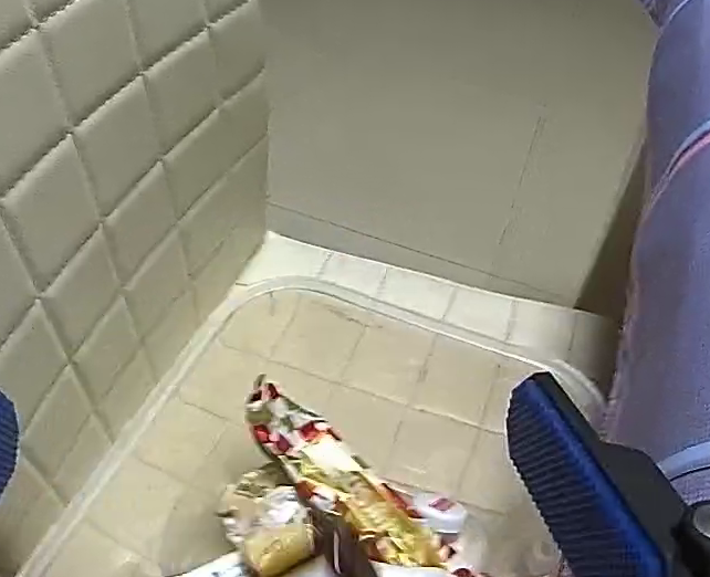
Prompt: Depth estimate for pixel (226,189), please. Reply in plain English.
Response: The camera is 0.506 metres from pixel (226,189).

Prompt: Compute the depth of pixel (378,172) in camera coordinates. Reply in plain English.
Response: About 1.395 metres.

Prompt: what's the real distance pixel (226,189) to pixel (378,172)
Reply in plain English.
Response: It comes to 0.916 metres.

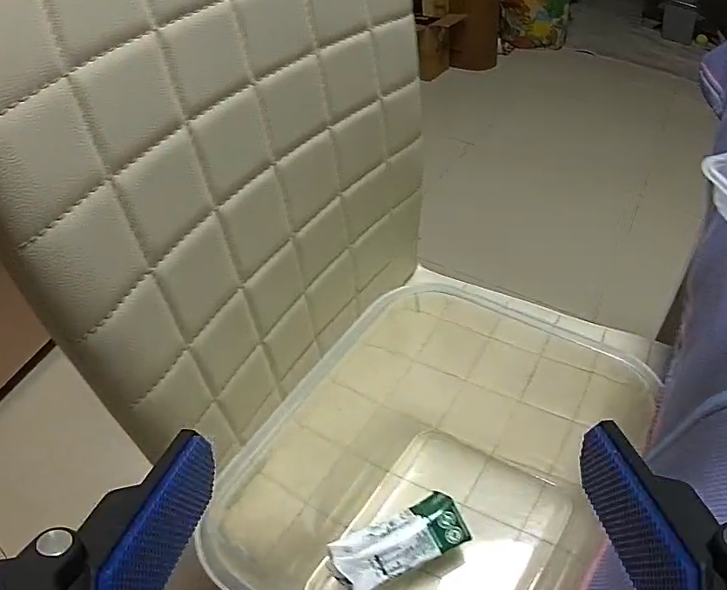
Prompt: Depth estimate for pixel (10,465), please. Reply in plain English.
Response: The camera is 0.974 metres from pixel (10,465).

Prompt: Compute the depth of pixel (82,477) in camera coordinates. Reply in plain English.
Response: About 0.960 metres.

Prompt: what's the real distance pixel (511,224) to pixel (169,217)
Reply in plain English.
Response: It comes to 1.237 metres.

